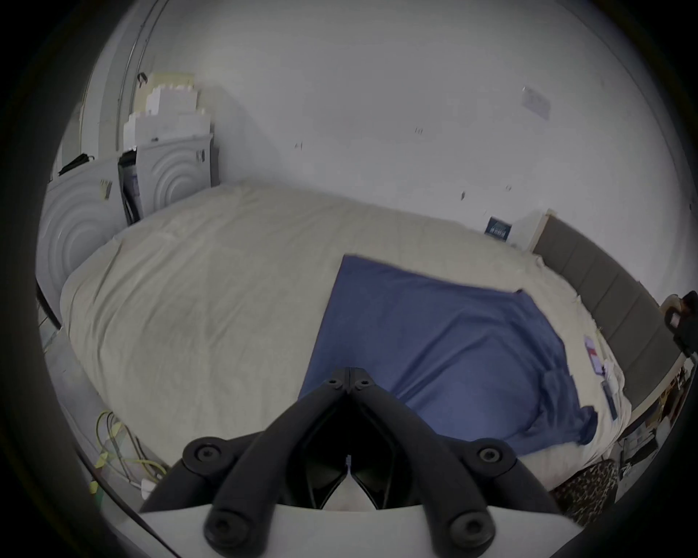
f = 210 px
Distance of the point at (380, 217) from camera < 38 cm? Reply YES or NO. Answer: NO
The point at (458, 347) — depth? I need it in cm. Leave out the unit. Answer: 33.5
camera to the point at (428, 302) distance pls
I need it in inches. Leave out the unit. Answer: 16.8
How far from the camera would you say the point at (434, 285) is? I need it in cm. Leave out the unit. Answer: 48.0
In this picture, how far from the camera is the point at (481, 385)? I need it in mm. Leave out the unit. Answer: 276
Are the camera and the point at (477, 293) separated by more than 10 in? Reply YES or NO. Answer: YES
